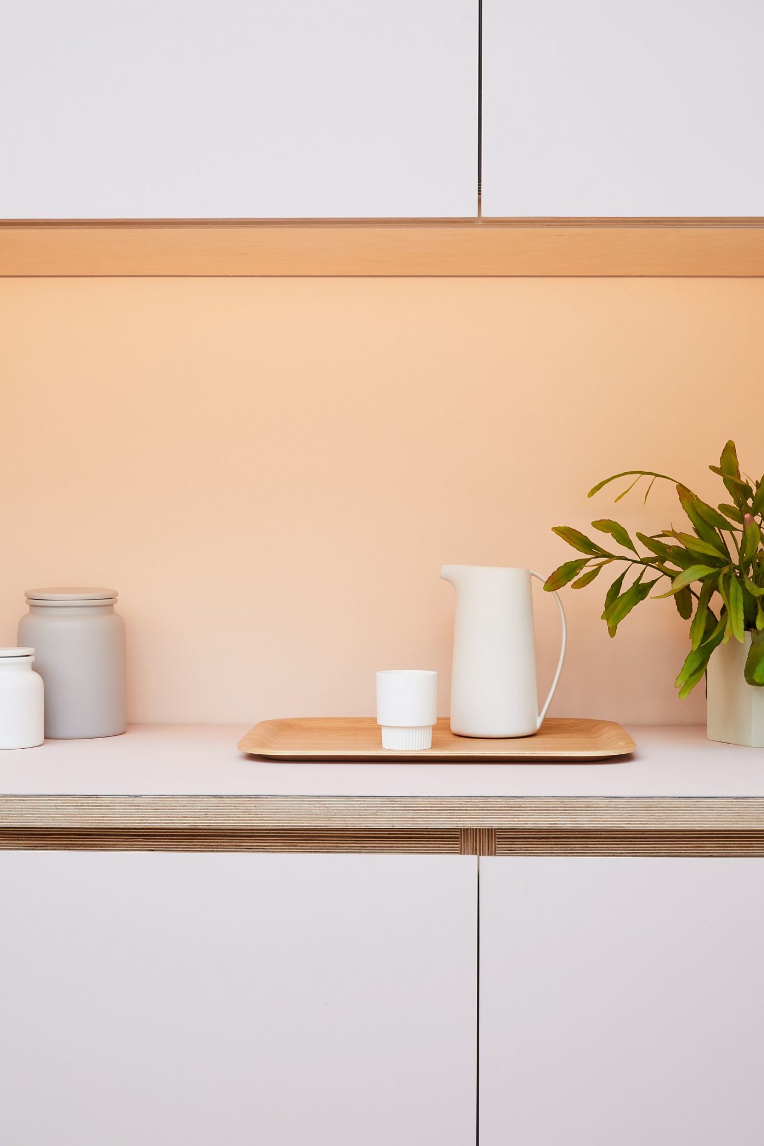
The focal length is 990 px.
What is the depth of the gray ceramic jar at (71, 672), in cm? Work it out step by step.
Endpoints: (71, 588), (71, 739)
True size ≈ 19.6 cm
Apparent size = 739 − 588 = 151 px
Depth = focal length × true size / apparent size = 990 × 19.6 / 151 = 128.5 cm
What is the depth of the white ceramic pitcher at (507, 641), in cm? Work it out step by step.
Endpoints: (503, 568), (503, 738)
True size ≈ 21.0 cm
Apparent size = 738 − 568 = 170 px
Depth = focal length × true size / apparent size = 990 × 21.0 / 170 = 122.3 cm
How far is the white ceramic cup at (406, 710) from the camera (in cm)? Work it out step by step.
Endpoints: (406, 670), (406, 751)
True size ≈ 9.3 cm
Apparent size = 751 − 670 = 81 px
Depth = focal length × true size / apparent size = 990 × 9.3 / 81 = 113.7 cm
